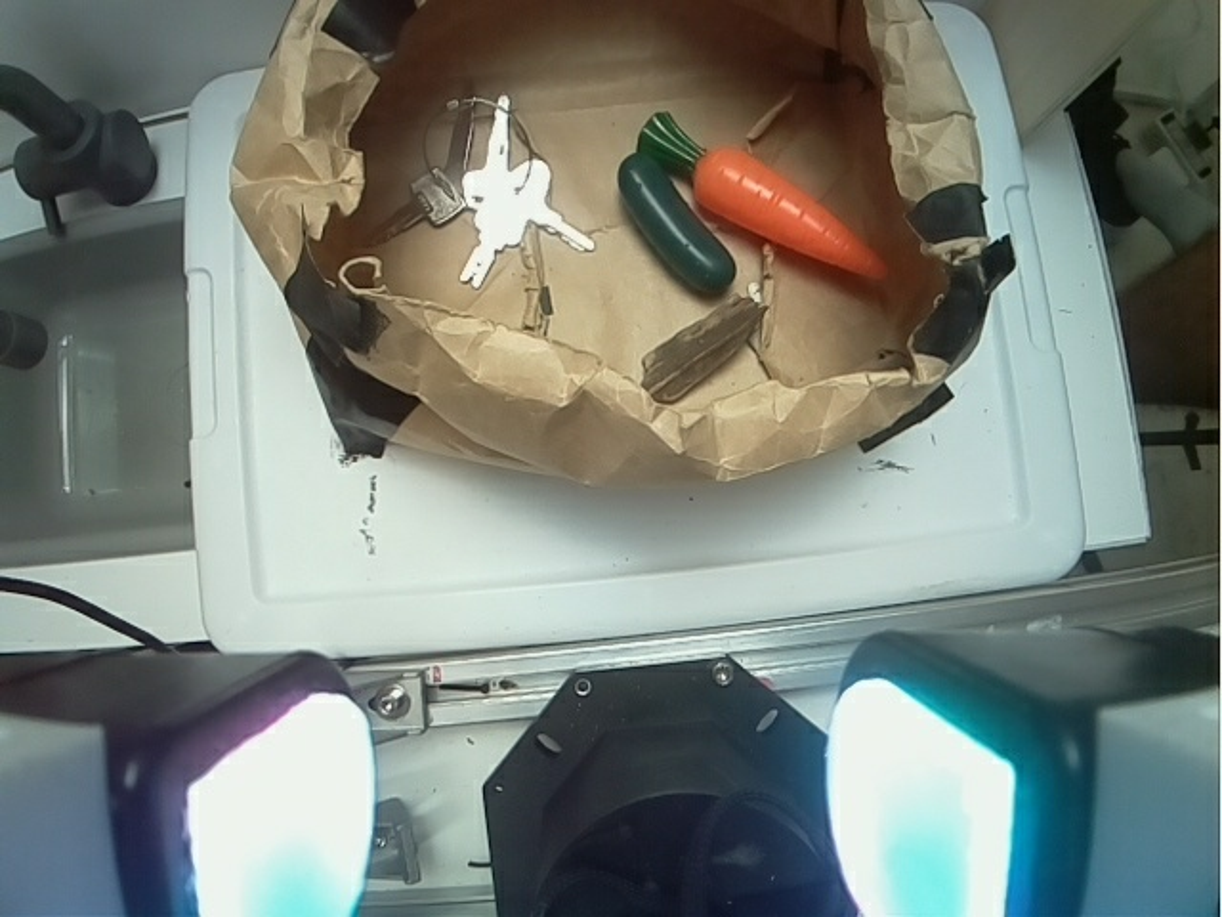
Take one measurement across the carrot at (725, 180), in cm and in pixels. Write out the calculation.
Actual size: about 12.5 cm
Edges: (638, 137), (880, 258)
Size in the image = sqrt((880 - 638)^2 + (258 - 137)^2) = 271 px
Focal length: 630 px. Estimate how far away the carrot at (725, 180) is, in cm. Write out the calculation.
Depth = focal length * actual size / size in the image = 630 * 12.5 / 271 = 29.1 cm
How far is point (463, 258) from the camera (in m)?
0.296
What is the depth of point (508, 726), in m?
0.276
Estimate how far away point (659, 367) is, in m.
0.285
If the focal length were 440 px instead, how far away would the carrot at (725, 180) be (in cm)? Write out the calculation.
Depth = focal length * actual size / size in the image = 440 * 12.5 / 271 = 20.3 cm
